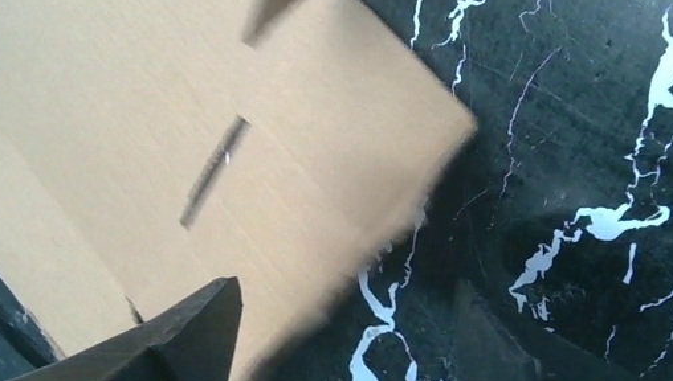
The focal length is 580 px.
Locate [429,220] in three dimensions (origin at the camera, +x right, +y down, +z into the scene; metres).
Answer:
(0.029, 0.009, 0.177)

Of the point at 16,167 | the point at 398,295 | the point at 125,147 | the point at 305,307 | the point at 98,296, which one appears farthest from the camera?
the point at 16,167

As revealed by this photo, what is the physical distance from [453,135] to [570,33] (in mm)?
41

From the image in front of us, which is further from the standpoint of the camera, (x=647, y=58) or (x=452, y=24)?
(x=452, y=24)

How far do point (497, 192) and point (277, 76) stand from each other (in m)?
0.085

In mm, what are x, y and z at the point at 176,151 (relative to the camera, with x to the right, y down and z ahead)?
(-64, -15, 236)

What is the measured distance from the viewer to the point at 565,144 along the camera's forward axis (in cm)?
15.0

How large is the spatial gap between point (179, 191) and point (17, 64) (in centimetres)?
11.8

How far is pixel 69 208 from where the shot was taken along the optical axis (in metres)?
0.289

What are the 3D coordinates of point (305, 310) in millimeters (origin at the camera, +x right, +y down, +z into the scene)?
(-11, 45, 214)

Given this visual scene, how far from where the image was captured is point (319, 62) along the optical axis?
0.617ft

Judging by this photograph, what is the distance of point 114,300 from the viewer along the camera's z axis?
0.282 meters

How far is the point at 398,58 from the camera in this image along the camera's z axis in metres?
0.172

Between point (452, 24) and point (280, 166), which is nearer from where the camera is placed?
point (452, 24)

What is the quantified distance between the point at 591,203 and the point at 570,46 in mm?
41

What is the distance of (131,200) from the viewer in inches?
10.20

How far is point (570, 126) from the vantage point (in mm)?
148

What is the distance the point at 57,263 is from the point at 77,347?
1.80 inches

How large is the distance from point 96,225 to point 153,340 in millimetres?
198

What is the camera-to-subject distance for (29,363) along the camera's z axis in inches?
14.25

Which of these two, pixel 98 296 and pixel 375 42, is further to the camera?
pixel 98 296

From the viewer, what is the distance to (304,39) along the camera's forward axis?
7.48 inches

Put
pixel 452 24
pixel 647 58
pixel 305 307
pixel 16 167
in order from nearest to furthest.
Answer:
1. pixel 647 58
2. pixel 452 24
3. pixel 305 307
4. pixel 16 167
